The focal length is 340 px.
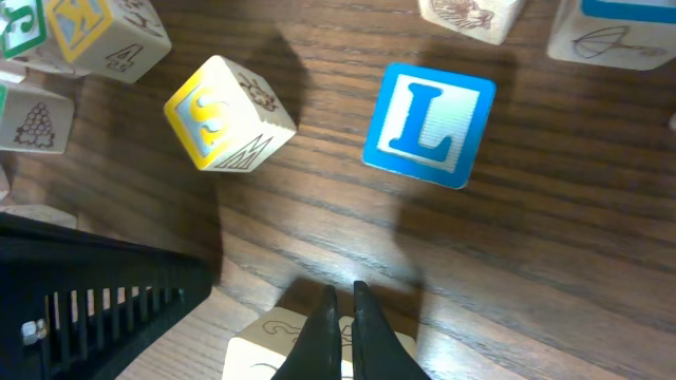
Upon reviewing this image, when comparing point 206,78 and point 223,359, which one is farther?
point 223,359

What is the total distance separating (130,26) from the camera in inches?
5.52

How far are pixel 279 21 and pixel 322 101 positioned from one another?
1.59 inches

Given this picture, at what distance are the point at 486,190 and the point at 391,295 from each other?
0.051 meters

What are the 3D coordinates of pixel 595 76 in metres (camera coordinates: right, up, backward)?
(0.082, 0.035, -0.107)

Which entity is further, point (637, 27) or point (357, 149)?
point (357, 149)

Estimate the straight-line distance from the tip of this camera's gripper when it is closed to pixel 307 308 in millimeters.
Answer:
48

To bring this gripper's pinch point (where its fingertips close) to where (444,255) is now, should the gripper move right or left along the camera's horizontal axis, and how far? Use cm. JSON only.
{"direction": "right", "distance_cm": 3.9}

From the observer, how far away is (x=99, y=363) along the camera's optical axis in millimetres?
114

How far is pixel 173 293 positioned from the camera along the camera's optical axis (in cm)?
13.9

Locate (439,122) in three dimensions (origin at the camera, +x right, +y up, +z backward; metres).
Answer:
(0.029, 0.018, -0.093)

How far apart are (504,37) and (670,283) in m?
0.090

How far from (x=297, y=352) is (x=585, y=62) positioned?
119mm

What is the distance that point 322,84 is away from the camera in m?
0.137

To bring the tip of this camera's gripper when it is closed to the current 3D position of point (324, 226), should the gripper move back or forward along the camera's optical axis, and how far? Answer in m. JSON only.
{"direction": "forward", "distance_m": 0.042}

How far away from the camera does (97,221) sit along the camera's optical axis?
177 millimetres

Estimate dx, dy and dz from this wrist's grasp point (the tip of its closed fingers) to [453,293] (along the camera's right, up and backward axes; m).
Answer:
(0.043, -0.003, -0.027)

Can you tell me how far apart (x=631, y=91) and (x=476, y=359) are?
10.0cm

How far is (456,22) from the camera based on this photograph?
112 millimetres

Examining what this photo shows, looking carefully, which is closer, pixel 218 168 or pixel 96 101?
pixel 218 168

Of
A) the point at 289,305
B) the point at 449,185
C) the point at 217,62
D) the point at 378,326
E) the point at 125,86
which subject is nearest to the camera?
the point at 378,326

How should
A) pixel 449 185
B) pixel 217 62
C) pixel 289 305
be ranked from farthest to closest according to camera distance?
1. pixel 289 305
2. pixel 217 62
3. pixel 449 185

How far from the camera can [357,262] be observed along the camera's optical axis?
0.133 metres

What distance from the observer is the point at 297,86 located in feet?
0.460

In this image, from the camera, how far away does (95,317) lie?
0.116 m

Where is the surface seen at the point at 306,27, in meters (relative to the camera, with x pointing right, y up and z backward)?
(-0.011, 0.065, -0.139)
